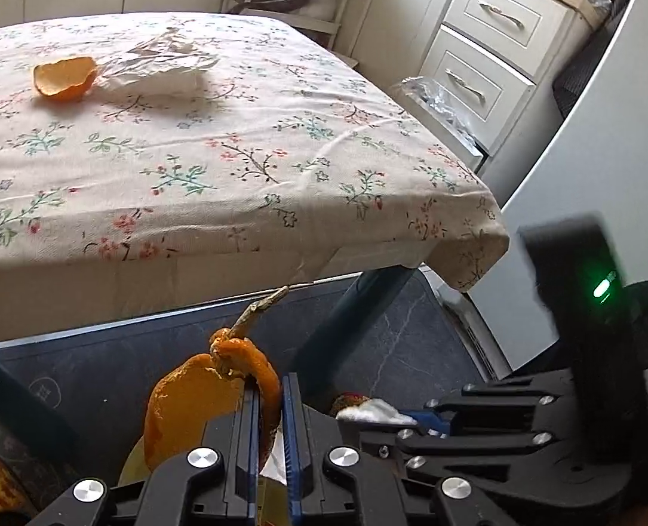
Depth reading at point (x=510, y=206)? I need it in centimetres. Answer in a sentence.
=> The camera is separated from point (x=510, y=206) by 64.0 centimeters.
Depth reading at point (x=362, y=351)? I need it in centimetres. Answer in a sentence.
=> The camera is separated from point (x=362, y=351) by 68.5 centimeters.
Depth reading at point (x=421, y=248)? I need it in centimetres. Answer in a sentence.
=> The camera is separated from point (x=421, y=248) by 29.4 centimeters.
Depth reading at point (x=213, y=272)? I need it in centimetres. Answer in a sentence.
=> The camera is separated from point (x=213, y=272) by 19.1 centimeters.
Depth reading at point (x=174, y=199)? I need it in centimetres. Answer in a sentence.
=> The camera is separated from point (x=174, y=199) by 17.7 centimeters.
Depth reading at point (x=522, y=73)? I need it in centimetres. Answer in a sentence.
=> The camera is separated from point (x=522, y=73) by 67.2 centimeters.
